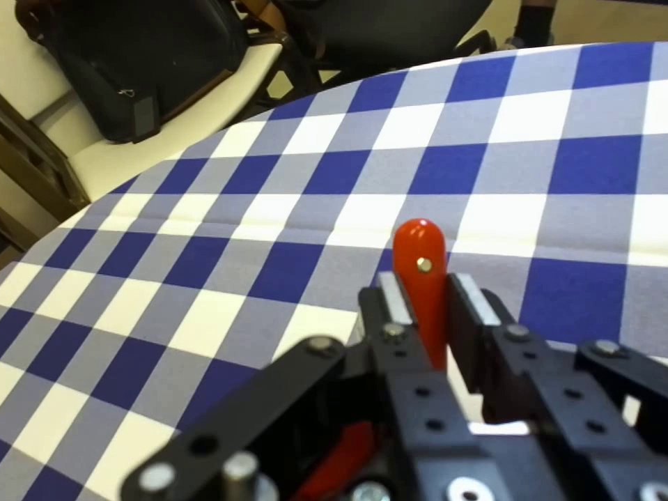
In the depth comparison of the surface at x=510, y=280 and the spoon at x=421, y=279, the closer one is the spoon at x=421, y=279.
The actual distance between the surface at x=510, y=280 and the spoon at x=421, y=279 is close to 109 mm.
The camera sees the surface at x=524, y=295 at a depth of 246 mm.
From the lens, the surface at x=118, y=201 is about 483 mm away.
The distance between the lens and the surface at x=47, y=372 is 368 mm.
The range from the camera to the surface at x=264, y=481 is 84 mm.
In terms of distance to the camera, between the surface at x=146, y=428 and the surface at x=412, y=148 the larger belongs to the surface at x=412, y=148.
